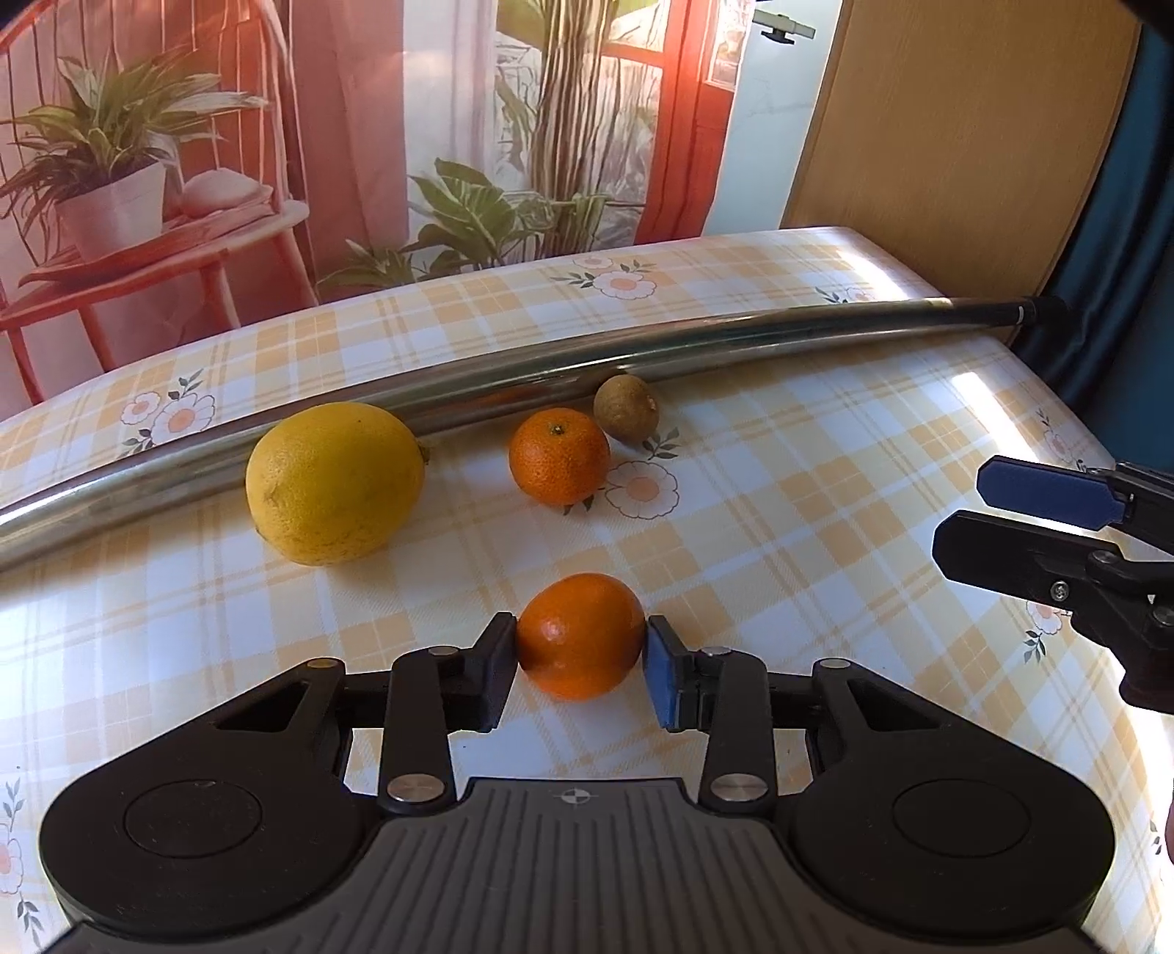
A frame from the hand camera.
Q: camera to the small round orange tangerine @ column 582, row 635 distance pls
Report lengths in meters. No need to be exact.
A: Maybe 0.13 meters.
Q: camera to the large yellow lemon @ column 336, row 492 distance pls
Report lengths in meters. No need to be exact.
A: Maybe 0.16 meters.
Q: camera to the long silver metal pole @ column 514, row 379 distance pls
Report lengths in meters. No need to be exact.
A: Maybe 0.22 meters.
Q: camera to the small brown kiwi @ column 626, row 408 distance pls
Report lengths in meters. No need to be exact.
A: Maybe 0.22 meters.
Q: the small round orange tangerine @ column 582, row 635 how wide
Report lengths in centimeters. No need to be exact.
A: Around 3 centimeters across.
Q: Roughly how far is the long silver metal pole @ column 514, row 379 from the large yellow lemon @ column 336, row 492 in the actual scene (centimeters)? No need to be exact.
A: I get 9 centimeters.
